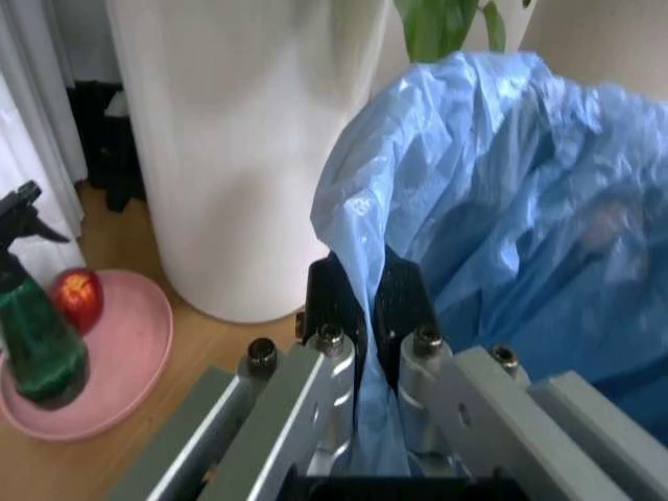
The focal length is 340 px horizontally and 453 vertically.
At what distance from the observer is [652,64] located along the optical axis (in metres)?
0.555

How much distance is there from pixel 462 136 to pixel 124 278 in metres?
0.573

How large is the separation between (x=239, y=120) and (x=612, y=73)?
2.128ft

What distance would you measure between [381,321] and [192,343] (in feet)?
1.691

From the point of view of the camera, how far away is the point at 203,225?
1.533 feet

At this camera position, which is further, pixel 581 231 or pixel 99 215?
pixel 99 215

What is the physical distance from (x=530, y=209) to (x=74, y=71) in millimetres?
913

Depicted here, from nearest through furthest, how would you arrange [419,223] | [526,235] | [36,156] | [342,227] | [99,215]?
1. [342,227]
2. [419,223]
3. [526,235]
4. [36,156]
5. [99,215]

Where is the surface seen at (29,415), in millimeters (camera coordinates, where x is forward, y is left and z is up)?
(429, 390, -161)

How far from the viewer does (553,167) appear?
0.583 feet

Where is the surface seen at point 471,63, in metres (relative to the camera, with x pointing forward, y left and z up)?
(0.151, -0.063, 0.063)

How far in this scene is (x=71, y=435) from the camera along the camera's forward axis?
0.423 metres

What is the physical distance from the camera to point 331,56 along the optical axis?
368mm

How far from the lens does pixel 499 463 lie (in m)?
0.065

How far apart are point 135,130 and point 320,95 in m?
0.259

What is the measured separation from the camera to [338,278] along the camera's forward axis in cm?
11.3

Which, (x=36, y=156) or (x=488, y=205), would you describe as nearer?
(x=488, y=205)

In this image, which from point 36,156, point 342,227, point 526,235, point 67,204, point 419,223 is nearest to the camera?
point 342,227

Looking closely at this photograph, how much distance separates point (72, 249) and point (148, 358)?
0.549ft

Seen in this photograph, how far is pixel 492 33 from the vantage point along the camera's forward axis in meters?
0.454

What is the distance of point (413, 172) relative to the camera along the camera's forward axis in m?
0.149

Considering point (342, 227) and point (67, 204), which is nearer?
point (342, 227)

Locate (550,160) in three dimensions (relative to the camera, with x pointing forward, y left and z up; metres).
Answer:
(0.177, -0.116, 0.036)
